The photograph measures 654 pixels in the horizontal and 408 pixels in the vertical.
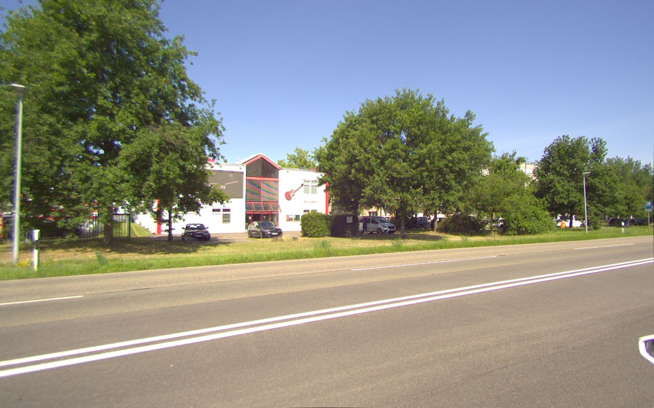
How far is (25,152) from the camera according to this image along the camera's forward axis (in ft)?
41.4

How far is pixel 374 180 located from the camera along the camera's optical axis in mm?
22482

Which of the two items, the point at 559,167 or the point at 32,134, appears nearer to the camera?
the point at 32,134

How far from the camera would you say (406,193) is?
21.4m

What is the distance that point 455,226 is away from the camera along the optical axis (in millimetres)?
36005

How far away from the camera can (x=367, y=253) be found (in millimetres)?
12333

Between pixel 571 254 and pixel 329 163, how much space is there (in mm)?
21584

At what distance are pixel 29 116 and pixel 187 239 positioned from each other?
12360 millimetres

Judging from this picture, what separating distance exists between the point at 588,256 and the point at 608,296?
20.3 feet

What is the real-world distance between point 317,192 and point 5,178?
33370 mm

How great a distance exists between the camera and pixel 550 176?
37455 millimetres

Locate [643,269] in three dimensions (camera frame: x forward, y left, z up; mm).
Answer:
(8444, -7919, -1528)

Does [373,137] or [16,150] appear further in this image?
[373,137]

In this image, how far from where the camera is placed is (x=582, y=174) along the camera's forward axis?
3724 cm

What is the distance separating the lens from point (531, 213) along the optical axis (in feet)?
121

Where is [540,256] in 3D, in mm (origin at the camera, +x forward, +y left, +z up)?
(10896, -6840, -1574)

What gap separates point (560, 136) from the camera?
3827 centimetres

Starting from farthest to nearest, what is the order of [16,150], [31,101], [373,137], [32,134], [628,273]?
[373,137] > [32,134] > [31,101] > [16,150] > [628,273]

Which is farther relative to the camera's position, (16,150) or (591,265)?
(16,150)

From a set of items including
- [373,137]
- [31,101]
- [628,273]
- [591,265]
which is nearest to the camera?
[628,273]

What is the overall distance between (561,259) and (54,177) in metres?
20.3

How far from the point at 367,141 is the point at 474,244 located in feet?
35.5

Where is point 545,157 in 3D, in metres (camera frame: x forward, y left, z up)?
(38.89, -25.02, 5.44)
